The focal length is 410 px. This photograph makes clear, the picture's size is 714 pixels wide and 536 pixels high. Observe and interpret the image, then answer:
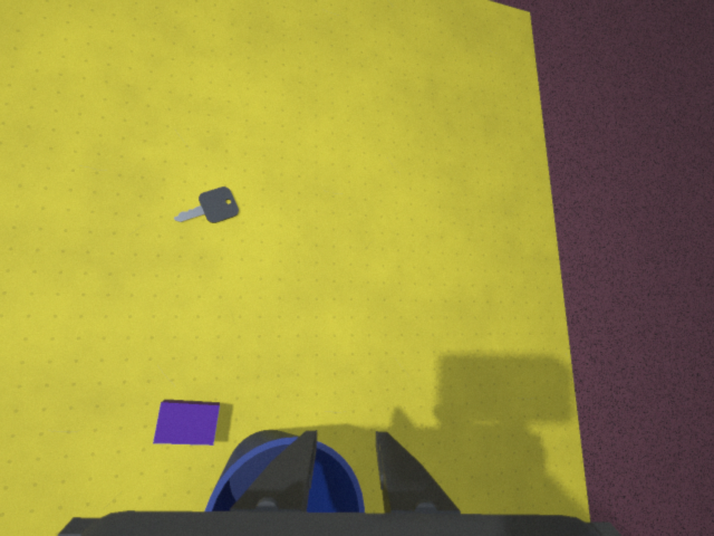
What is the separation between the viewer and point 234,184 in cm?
31.1

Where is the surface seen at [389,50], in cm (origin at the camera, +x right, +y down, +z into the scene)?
(3.1, -20.2, 38.1)

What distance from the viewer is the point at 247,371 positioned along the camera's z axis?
288mm

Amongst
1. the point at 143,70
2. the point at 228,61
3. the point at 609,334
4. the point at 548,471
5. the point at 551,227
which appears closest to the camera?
the point at 143,70

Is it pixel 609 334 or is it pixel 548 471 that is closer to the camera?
pixel 548 471

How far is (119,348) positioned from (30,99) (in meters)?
0.18

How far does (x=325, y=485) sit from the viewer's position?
0.811 feet

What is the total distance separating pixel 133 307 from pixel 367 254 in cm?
17.4

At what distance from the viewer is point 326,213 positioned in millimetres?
330

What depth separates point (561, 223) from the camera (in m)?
1.31

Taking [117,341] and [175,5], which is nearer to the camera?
[117,341]

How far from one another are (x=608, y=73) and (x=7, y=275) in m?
1.86

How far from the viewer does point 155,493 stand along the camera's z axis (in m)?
0.26

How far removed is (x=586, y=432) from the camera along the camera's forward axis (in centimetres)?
118.4

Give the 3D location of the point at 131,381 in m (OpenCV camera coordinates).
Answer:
(-0.147, 0.073, 0.265)

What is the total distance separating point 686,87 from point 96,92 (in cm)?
213.1

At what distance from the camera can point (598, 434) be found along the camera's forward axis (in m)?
1.20

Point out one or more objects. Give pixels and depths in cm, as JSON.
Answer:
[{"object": "block", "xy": [186, 422], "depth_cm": 25.3}, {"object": "key", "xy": [212, 207], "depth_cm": 30.0}]
